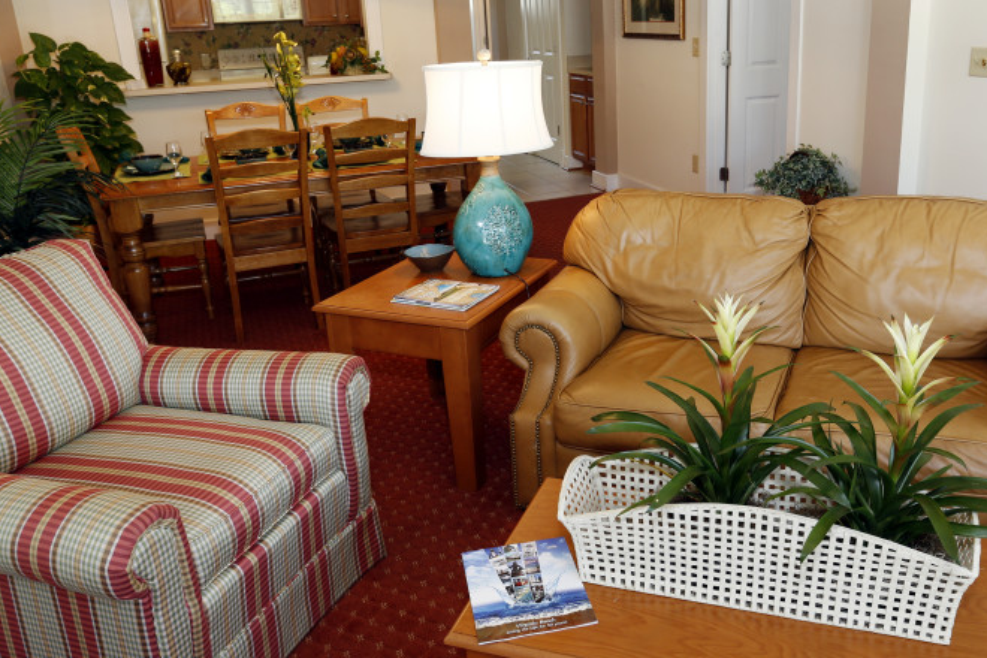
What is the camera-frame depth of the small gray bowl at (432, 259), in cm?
289.8
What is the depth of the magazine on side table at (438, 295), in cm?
266.2
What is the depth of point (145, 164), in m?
4.102
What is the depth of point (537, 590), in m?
1.584
